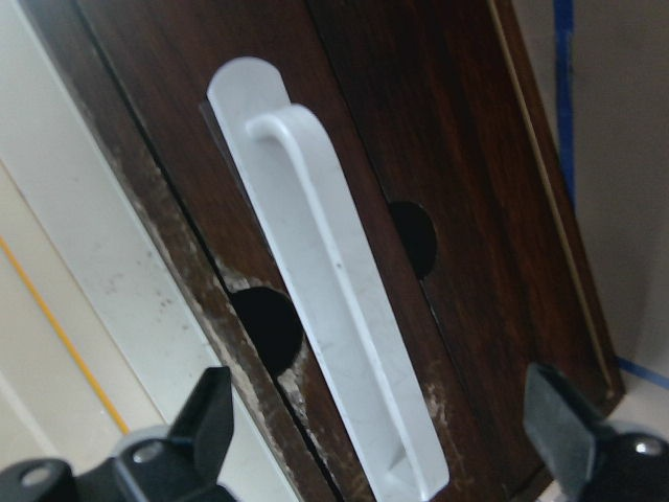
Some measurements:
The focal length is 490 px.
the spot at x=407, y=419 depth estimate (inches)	7.1
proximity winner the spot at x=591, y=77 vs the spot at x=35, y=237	spot at x=35, y=237
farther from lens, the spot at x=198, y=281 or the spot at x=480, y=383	spot at x=480, y=383
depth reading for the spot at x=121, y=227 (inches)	6.5
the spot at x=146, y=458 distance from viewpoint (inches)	3.7
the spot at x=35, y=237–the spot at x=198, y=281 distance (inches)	2.0
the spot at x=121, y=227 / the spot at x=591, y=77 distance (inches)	8.7
